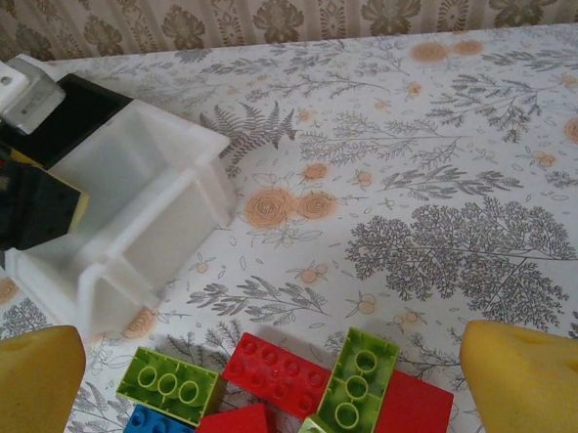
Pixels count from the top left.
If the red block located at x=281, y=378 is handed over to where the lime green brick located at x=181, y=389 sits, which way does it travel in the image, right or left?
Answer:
left
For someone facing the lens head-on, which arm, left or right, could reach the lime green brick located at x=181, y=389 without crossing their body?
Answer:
right
